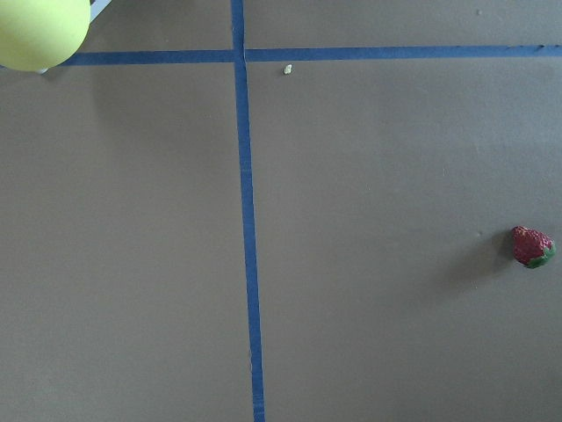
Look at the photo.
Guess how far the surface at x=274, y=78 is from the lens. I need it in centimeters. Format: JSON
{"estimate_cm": 33.6}
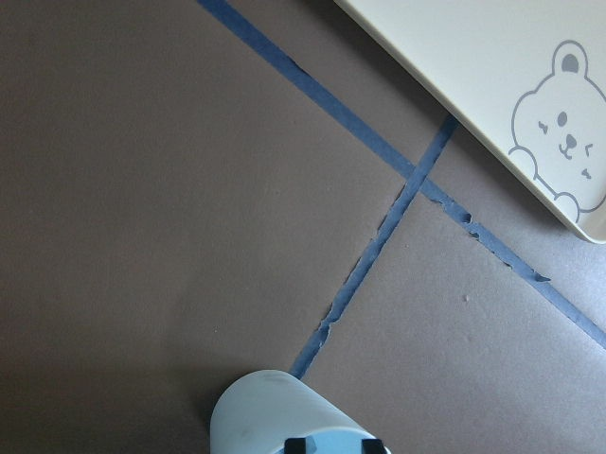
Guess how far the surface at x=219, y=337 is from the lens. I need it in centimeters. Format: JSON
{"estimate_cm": 23.4}
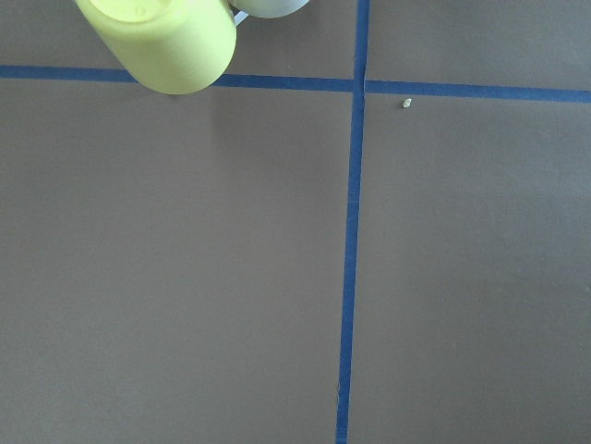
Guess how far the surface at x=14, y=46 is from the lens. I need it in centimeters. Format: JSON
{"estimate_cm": 33.7}
